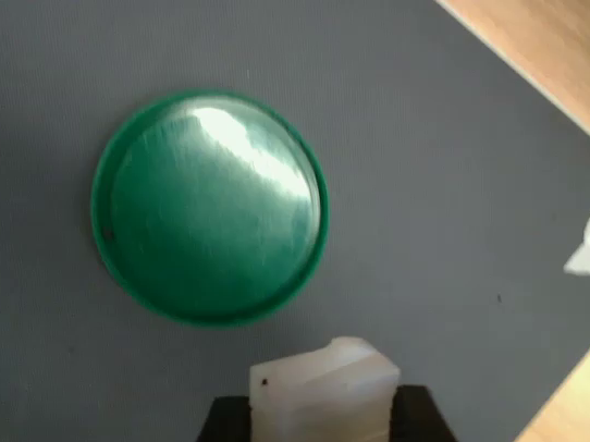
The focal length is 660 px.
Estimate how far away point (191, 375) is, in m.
0.27
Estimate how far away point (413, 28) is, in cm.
24.6
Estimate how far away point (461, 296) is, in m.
0.27
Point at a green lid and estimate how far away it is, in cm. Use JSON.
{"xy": [209, 201], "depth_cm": 24.9}
